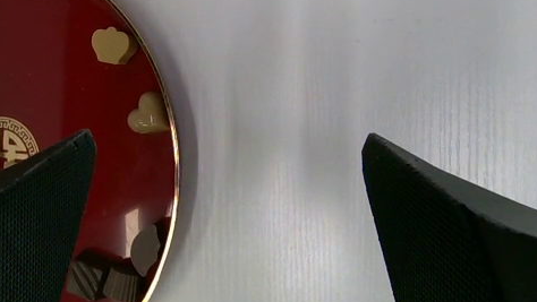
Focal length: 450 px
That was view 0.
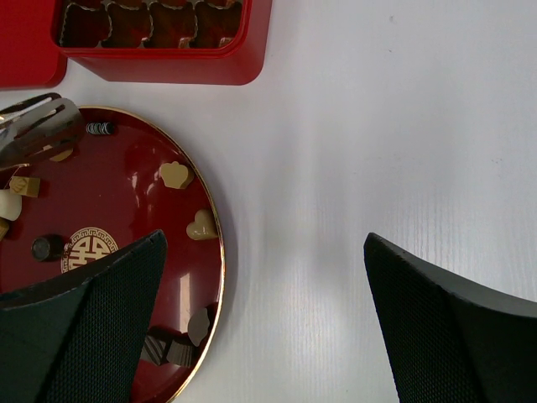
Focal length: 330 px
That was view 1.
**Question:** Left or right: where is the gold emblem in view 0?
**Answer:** left

